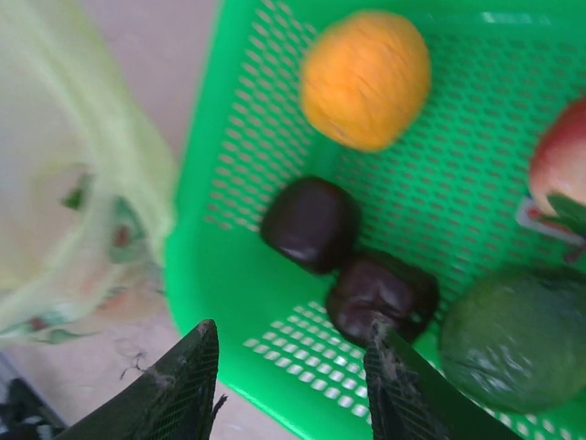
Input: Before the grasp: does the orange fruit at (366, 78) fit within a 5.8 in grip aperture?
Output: yes
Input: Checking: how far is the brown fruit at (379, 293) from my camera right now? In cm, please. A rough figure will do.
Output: approximately 19 cm
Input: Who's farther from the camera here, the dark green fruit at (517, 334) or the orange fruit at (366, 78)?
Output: the orange fruit
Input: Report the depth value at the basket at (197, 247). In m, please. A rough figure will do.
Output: approximately 0.21 m
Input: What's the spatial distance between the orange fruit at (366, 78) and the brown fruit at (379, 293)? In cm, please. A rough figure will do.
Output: approximately 11 cm
